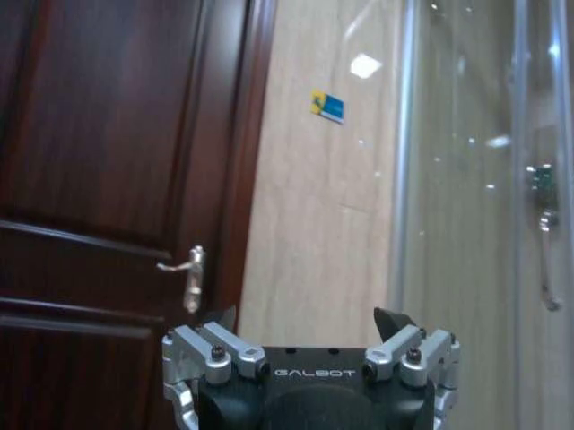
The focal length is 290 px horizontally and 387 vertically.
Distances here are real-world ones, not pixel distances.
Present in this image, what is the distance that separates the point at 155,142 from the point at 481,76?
4.314 feet

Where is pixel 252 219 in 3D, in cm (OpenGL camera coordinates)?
(-11.1, -0.9, -84.3)

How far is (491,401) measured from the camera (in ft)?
3.656

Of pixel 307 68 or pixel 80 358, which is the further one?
pixel 307 68

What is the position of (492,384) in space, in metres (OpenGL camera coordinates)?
(0.787, -0.499, -1.118)

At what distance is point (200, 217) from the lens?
0.884m

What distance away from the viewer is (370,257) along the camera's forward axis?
3.193ft

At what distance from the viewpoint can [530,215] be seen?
654 millimetres

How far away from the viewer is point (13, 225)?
2.364 ft

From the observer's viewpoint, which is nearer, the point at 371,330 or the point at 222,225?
the point at 222,225

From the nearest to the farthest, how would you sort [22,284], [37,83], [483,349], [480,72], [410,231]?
1. [22,284]
2. [37,83]
3. [410,231]
4. [483,349]
5. [480,72]

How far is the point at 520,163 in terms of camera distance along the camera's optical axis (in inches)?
27.13

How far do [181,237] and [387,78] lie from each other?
0.840 metres

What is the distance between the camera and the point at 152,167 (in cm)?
85.4

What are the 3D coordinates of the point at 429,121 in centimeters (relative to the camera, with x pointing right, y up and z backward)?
(52.8, 26.8, -110.6)

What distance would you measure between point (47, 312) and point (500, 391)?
1.527m

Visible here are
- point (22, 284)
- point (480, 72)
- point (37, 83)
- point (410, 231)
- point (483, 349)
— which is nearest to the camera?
point (22, 284)

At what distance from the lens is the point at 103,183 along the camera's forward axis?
0.805 m

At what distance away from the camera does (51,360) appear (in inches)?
28.41

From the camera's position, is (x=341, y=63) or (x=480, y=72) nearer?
(x=341, y=63)

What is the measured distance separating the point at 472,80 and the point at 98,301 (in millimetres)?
1514

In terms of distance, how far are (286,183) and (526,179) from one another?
608 mm

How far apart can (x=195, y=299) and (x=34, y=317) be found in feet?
1.263
